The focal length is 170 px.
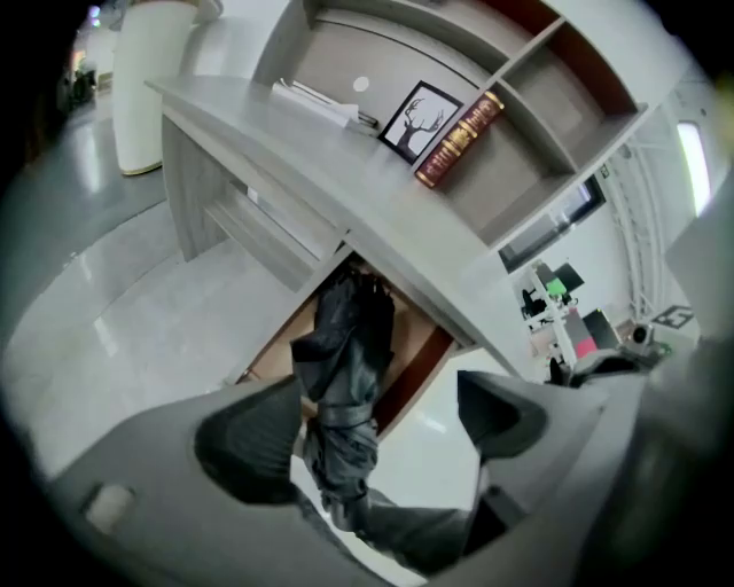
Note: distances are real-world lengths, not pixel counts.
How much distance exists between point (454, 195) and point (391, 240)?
466 mm

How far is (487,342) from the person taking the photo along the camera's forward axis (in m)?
0.14

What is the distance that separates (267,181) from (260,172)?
0.01 m

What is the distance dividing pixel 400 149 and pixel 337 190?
43.3 cm

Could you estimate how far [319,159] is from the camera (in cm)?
14.0

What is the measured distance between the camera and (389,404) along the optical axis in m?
0.22

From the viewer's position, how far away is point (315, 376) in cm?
13.9

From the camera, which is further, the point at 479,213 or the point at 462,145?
the point at 479,213

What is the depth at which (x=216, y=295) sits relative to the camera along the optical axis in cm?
62.0

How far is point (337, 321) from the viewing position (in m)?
0.16

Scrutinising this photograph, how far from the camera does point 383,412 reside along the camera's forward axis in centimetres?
21.5

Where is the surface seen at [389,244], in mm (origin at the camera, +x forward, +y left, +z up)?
(128, -13, 37)

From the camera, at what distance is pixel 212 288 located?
621 millimetres

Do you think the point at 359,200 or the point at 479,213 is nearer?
the point at 359,200

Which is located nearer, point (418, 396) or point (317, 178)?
point (317, 178)

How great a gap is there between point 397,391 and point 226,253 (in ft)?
3.24

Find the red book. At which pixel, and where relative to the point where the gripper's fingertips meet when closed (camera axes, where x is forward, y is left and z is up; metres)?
[459, 140], offset (0.134, -0.158, 0.343)

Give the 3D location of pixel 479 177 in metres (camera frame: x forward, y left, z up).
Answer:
(0.389, -0.306, 0.329)
